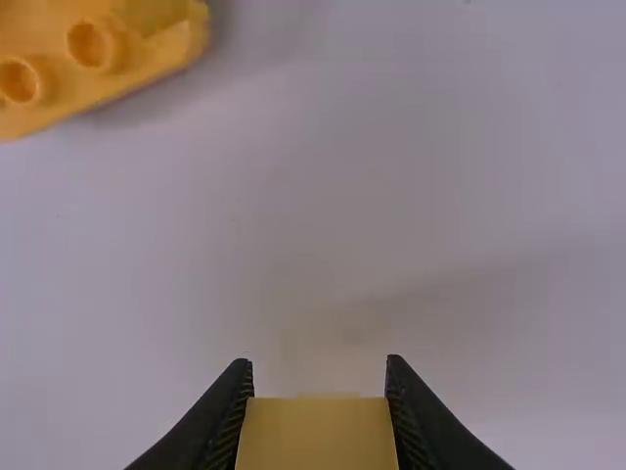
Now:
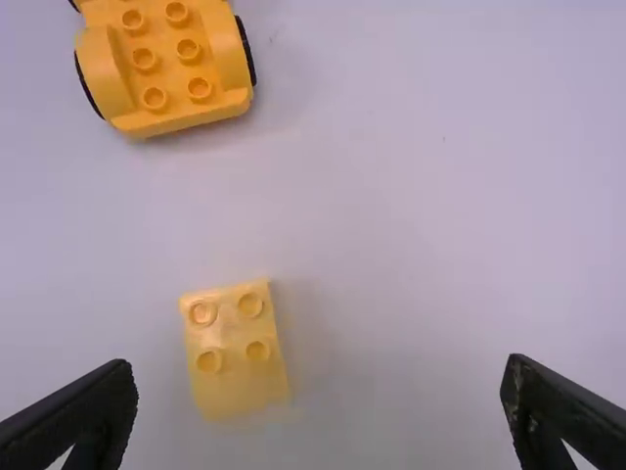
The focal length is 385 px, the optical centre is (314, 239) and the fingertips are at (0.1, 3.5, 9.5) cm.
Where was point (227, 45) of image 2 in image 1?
out of view
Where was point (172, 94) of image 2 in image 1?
[49, 65]
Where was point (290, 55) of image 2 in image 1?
out of view
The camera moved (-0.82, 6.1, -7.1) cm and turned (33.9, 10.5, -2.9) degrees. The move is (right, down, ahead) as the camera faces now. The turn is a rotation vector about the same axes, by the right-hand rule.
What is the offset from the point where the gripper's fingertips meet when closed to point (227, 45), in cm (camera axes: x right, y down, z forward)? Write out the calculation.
In image 1: out of view, so can't triangulate
Depth ~ 13.2 cm
Right of the camera = (x - centre x) * depth / focal length = (227 - 314) * 13.2 / 385 = -3.0 cm
Down from the camera = (y - centre y) * depth / focal length = (45 - 239) * 13.2 / 385 = -6.7 cm
Offset = (right, down, depth) - fingertips = (-3.0, -6.7, 13.2) - (0.1, 3.5, 9.5) = (-3.1, -10.2, 3.7) cm
Is that point where the fingertips would close? no
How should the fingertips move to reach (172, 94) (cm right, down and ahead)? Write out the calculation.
In image 1: (49, 65)
Lens distortion: small
With the camera's turn undone = (49, 65) rotated by (-33.9, -10.5, 2.9) degrees = (-33, 282)
Disparity in x = -33 - 172 = -205 px
Pixels from centre = -33 - 314 = -347 px
Depth = (focal length * move right - pixels from centre * move ahead) / disparity = (385 * (-0.82) - (-347) * (-7.1)) / (-205) = (-315.7 - 2463.7) / (-205) = -2779.4 / (-205) = 13.6 cm
Right of the camera = (x - centre x) * depth / focal length = (172 - 314) * 13.6 / 385 = -5.0 cm
Down from the camera = (y - centre y) * depth / focal length = (94 - 239) * 13.6 / 385 = -5.1 cm
Offset = (right, down, depth) - fingertips = (-5.0, -5.1, 13.6) - (0.1, 3.5, 9.5) = (-5.1, -8.6, 4.1) cm
Is that point where the fingertips would close? no
